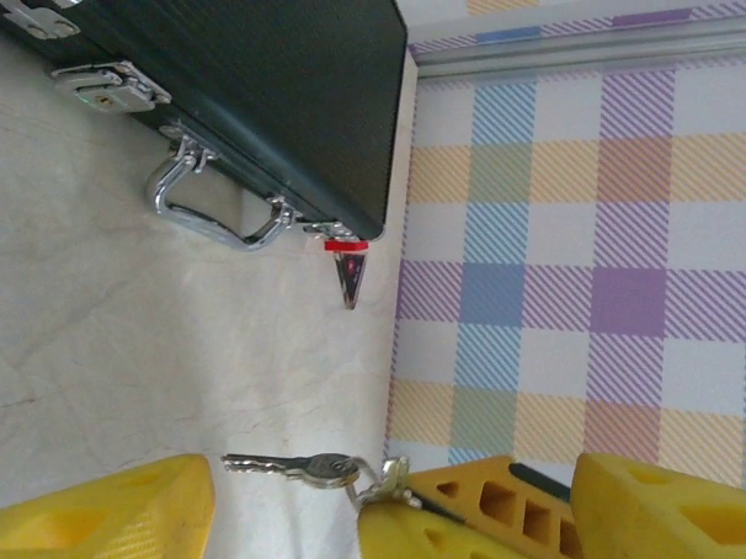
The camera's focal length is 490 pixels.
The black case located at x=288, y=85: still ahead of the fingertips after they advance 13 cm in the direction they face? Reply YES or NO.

YES.

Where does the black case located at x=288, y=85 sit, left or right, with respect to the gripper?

left

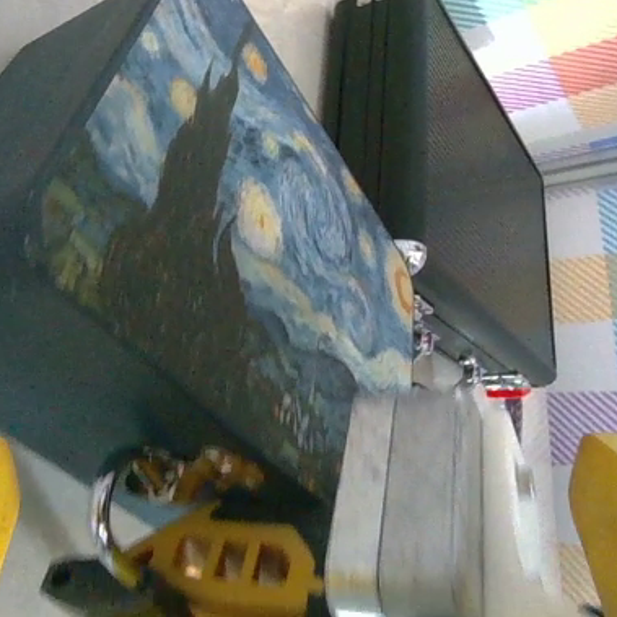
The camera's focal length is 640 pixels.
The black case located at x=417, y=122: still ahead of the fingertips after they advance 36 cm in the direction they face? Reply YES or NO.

NO.

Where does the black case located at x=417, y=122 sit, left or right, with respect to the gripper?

right

